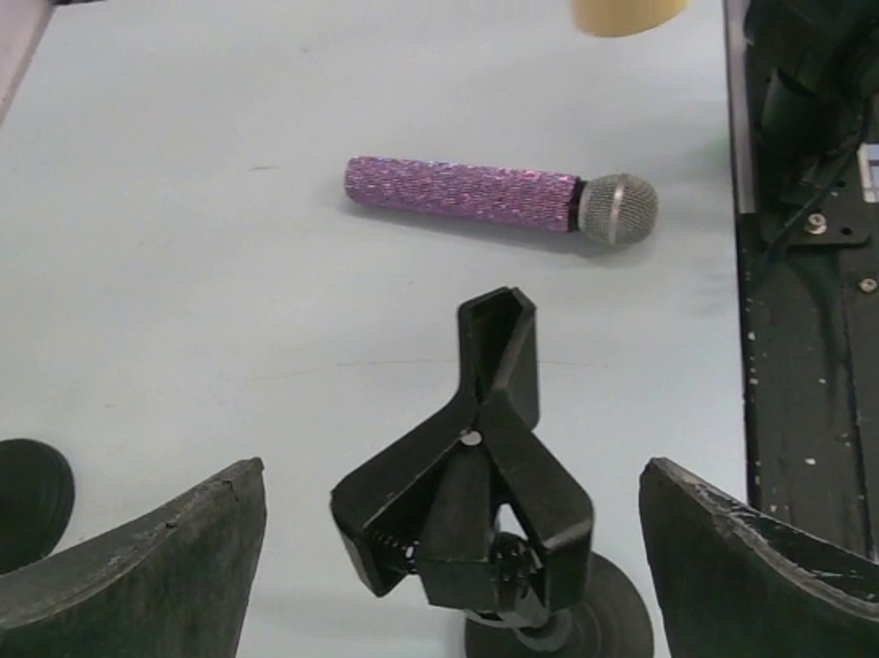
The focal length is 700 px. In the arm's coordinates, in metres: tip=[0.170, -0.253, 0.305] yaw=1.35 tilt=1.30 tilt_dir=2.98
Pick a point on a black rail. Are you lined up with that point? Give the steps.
Black rail: pixel (834, 357)
Where the gripper would land if it went straight down: (450, 476)
Gap right in the image ≈ 0.185 m
Gap up in the image ≈ 0.156 m
Image right, in the arm's axes = (cos(yaw), sin(yaw)) = (cos(1.35), sin(1.35)) = (0.219, 0.976)
Image up, in the arm's axes = (-sin(yaw), cos(yaw)) = (-0.976, 0.219)
Move = gap right × image right + gap up × image up = 0.185 × (0.219, 0.976) + 0.156 × (-0.976, 0.219) = (-0.112, 0.215) m
New position = tip + move = (0.170, -0.253) + (-0.112, 0.215) = (0.058, -0.038) m
Length of the move = √((-0.112)² + 0.215²) = 0.242 m
Lined up (within 0.02 m)? 0.242 ≥ 0.02, so no
